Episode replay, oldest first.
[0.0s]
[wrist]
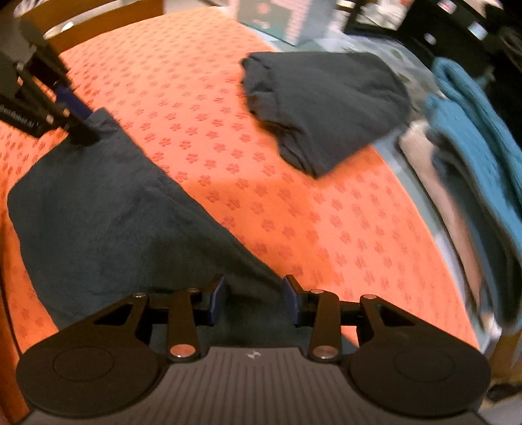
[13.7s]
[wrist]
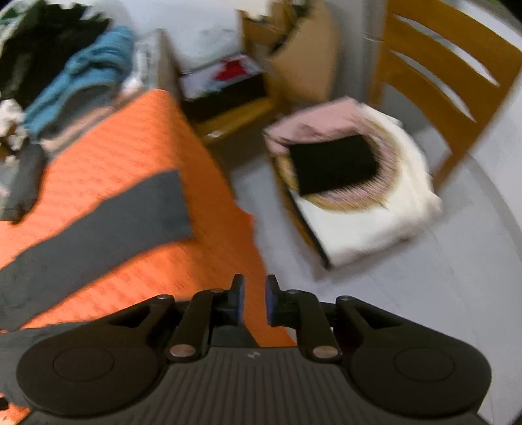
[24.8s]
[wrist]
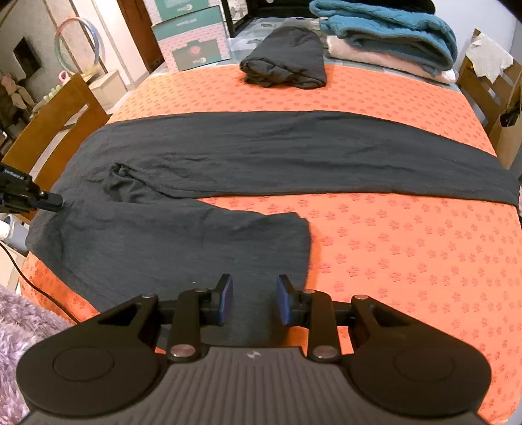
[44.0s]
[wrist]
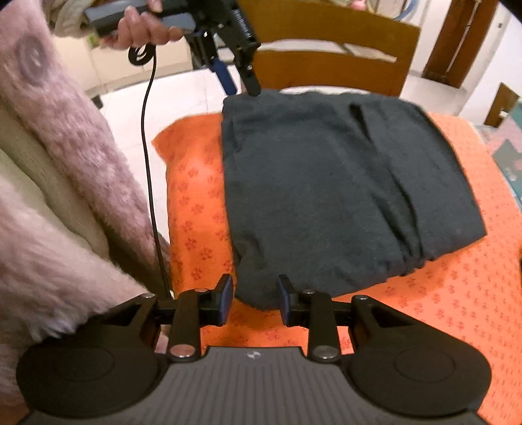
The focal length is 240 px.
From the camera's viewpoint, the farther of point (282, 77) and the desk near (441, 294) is point (282, 77).
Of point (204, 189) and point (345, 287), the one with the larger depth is point (204, 189).
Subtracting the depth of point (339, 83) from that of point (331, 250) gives -10.8 inches.
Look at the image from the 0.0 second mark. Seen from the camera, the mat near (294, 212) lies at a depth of 8.5 inches.
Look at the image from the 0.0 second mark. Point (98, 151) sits 7.8 inches from the camera.
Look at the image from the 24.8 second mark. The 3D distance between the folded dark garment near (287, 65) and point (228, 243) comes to 12.7 inches.
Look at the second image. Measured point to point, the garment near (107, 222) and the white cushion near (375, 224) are 22.0 inches apart.
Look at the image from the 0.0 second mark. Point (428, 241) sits 9.2 inches from the camera.
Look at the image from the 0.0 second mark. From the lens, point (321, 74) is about 9.0 inches away.
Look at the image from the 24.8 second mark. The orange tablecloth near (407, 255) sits 8.4 inches from the camera.
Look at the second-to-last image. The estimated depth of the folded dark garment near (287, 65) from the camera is 14.0 inches.
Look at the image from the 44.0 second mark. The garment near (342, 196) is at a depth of 9.4 inches.
